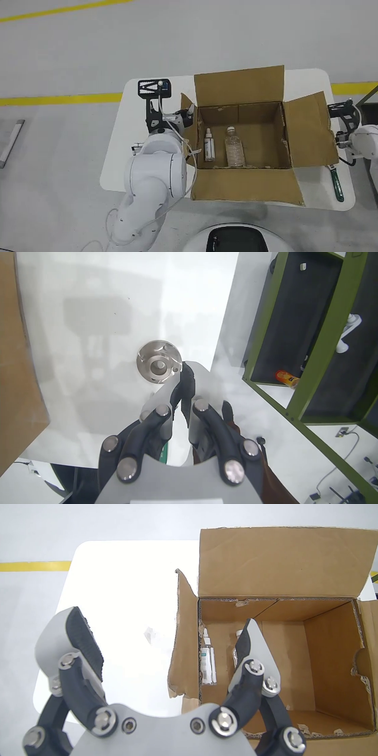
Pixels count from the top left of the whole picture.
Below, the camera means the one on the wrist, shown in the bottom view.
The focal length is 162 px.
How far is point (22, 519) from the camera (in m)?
1.586
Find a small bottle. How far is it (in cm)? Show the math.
Position in the image: (207, 661)
Opposite edges: (205, 628), (208, 684)
Apparent size = √((208 - 205)² + (684 - 628)²) = 56 px
Physical size ≈ 14.5 cm
Depth = focal length · physical size / apparent size = 162 · 14.5 / 56 = 41.9 cm
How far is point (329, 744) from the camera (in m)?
0.214
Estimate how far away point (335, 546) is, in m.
0.244
